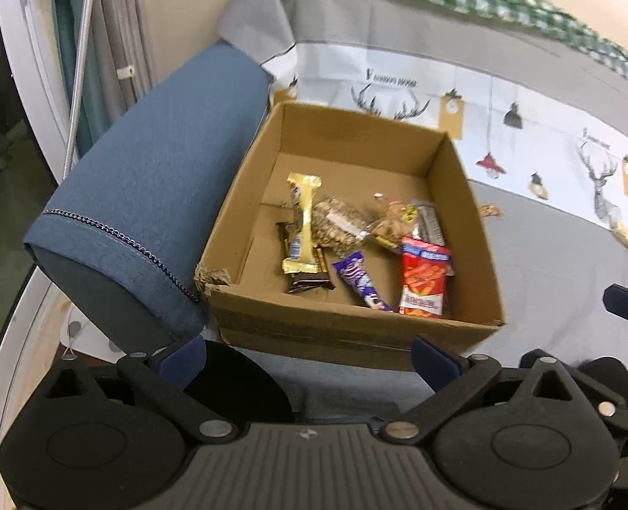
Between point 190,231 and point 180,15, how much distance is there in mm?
849

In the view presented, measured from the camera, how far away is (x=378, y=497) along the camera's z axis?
0.132 ft

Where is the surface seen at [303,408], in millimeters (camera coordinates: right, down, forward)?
(-13, 188, 357)

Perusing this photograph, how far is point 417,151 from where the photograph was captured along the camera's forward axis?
0.48 m

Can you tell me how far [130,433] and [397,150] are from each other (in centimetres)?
51.4

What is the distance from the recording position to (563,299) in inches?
16.20

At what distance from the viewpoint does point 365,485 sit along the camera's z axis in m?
0.04

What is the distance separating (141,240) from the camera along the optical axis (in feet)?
0.84

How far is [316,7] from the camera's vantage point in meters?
0.54

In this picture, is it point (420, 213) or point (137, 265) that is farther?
point (420, 213)

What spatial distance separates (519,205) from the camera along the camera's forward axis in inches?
21.64

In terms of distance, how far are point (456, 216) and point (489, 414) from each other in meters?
0.37

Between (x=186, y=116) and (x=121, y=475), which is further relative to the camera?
(x=186, y=116)

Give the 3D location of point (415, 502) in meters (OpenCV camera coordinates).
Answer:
(0.017, 0.041, 0.038)

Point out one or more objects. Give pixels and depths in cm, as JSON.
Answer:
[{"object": "silver packet", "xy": [428, 227], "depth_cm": 42.7}, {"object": "yellow bar", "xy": [305, 231], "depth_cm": 35.0}, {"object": "open cardboard box", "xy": [341, 329], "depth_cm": 27.0}, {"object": "red packet", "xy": [424, 278], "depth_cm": 35.5}, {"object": "dark brown bar", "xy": [311, 280], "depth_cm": 35.6}, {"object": "blue armrest", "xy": [149, 197], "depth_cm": 28.1}]

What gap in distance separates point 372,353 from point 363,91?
0.58 meters

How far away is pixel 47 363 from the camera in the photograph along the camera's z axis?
653mm

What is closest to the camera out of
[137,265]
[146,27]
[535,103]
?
[137,265]
